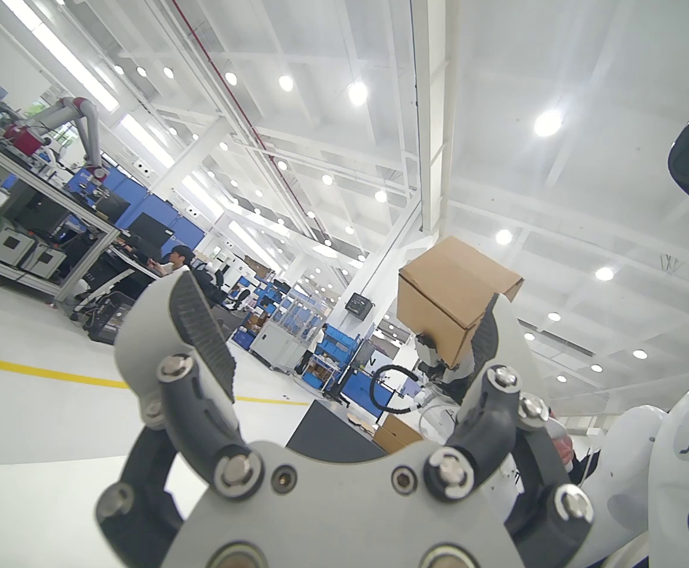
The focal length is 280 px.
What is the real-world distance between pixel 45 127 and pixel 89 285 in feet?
5.048

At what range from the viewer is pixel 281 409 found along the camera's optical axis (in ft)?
13.209

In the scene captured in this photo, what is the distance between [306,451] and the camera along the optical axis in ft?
3.876

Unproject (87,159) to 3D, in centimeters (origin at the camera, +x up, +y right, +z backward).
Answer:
(115.1, -237.2, -247.5)

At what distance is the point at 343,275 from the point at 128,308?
5197mm

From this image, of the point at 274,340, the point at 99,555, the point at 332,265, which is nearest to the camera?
the point at 99,555

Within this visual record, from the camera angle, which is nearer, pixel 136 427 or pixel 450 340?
pixel 450 340

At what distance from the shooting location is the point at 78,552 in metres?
0.355

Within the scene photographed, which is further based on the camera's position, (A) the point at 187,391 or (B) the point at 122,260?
(B) the point at 122,260

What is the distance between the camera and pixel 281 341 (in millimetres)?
6470

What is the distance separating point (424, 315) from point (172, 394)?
0.743 ft

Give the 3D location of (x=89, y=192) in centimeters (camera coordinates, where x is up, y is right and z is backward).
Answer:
(89.1, -249.7, -264.8)

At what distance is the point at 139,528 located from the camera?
5.9cm

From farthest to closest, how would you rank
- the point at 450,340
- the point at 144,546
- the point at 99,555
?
the point at 99,555 > the point at 450,340 > the point at 144,546

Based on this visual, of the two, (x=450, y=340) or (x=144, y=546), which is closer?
(x=144, y=546)

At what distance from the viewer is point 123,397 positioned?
197.3 centimetres

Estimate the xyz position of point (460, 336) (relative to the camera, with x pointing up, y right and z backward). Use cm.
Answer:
(-4.3, 9.5, -22.9)

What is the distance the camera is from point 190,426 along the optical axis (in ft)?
0.225

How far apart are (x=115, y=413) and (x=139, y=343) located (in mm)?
2334

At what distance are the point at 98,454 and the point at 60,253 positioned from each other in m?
1.996

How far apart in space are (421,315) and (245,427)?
3101mm

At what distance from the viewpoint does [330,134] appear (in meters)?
4.923

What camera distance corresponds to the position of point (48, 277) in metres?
2.391
